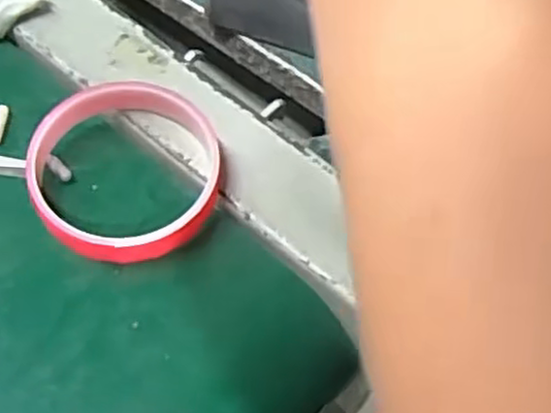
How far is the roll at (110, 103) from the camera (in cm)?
32.3
